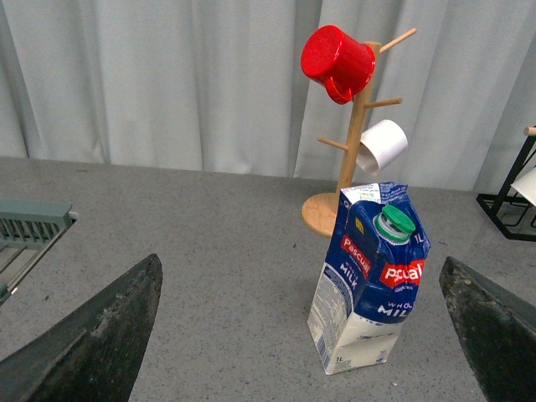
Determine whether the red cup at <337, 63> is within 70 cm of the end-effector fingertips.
yes
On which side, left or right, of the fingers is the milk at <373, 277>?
right
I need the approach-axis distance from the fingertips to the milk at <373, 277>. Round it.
13 cm
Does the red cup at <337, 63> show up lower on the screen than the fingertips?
no
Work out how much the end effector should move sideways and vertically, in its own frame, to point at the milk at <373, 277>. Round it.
right 8 cm, down 12 cm
